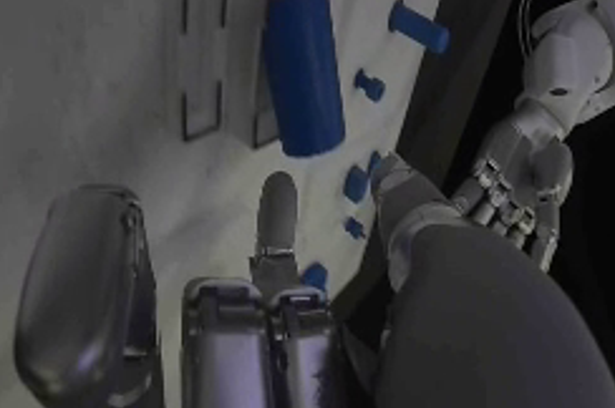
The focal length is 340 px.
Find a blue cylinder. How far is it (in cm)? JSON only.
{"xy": [298, 41], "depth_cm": 12.8}
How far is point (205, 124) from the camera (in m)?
0.134
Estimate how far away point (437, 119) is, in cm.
47.4
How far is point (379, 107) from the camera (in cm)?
28.5
